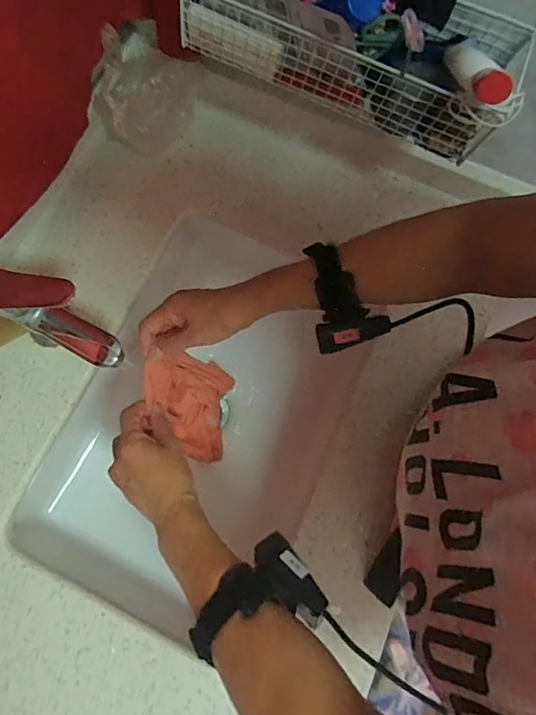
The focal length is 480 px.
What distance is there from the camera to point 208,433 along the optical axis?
0.73m

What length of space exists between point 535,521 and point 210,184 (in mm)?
515

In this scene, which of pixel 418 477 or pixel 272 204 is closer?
pixel 418 477

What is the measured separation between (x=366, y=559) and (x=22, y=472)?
1.308 feet

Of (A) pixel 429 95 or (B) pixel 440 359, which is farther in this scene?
(B) pixel 440 359

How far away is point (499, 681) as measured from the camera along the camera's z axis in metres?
0.29

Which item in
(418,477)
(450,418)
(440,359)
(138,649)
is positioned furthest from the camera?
(440,359)

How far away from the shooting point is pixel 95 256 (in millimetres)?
602

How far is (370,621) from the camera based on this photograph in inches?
22.57

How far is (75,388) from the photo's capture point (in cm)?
57.7

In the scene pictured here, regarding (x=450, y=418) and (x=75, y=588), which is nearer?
(x=450, y=418)

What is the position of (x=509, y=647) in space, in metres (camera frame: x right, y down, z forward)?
(0.120, 0.142, 0.291)

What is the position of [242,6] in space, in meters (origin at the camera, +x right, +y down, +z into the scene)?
(-0.023, -0.313, 0.380)

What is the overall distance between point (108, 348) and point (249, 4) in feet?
1.15

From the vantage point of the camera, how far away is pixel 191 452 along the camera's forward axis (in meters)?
0.72

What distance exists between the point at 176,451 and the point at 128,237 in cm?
28.5

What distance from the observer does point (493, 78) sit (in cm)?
35.3

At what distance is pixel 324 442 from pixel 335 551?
0.12 metres

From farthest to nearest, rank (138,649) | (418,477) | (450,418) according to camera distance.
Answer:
(138,649) → (418,477) → (450,418)

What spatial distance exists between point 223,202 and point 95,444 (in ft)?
1.33

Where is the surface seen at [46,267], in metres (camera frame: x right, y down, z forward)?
(-0.290, -0.120, 0.592)

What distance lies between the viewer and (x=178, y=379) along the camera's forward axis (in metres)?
0.72

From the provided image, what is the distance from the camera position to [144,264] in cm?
60.9
